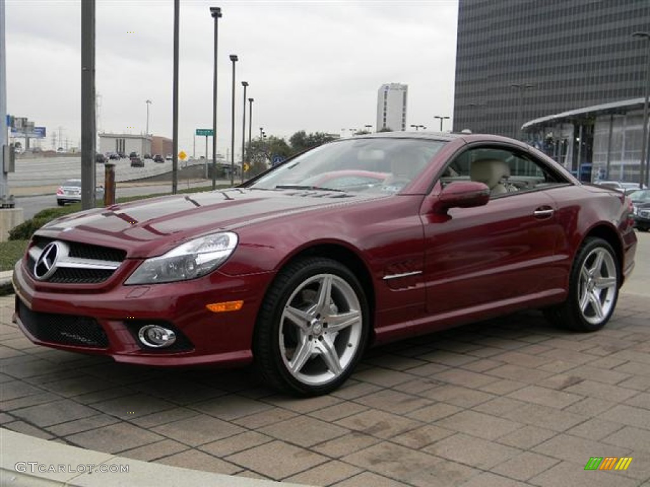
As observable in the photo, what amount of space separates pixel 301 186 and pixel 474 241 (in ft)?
3.84

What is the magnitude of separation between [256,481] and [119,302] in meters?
1.17

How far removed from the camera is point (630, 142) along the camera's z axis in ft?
236

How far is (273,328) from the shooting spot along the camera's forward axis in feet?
11.8

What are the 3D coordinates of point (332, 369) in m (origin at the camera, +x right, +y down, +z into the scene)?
(0.04, 0.67, 3.90)

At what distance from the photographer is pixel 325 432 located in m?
3.36

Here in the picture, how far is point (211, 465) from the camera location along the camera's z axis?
2967 millimetres

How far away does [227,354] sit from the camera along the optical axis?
3.52 metres

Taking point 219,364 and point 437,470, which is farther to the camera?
point 219,364

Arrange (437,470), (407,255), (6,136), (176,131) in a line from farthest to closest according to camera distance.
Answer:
(176,131) > (6,136) > (407,255) > (437,470)

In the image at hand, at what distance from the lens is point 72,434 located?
3.27 meters

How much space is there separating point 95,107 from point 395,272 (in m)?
6.13

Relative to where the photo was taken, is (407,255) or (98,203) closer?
(407,255)

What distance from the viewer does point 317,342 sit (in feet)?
12.6

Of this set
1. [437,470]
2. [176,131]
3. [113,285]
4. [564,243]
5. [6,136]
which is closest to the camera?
[437,470]

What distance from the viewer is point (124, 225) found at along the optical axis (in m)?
3.87

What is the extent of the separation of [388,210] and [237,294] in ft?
3.69

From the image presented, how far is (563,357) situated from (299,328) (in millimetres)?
2019

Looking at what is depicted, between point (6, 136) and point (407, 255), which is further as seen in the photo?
point (6, 136)

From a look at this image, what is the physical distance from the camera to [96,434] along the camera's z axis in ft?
10.8

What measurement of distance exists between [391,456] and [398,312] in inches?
47.5

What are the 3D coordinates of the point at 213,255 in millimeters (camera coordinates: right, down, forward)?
(-531, 56, 3496)

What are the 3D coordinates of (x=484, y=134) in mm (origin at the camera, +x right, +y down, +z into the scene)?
(1134, -773, 5207)
